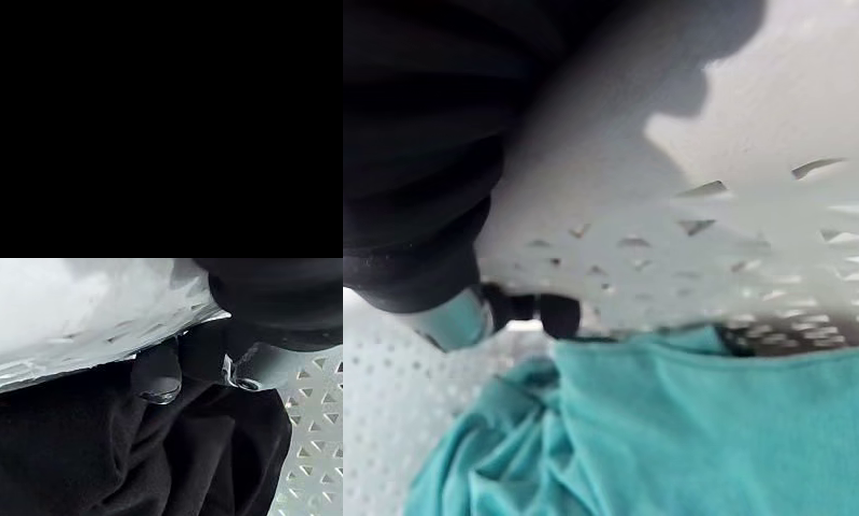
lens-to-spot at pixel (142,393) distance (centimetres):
10
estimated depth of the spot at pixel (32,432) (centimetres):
9
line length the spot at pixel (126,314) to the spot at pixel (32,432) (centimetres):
5
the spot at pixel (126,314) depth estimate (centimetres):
7
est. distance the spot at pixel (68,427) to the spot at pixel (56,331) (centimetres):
4
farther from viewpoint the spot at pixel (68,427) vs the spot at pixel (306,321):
spot at pixel (68,427)
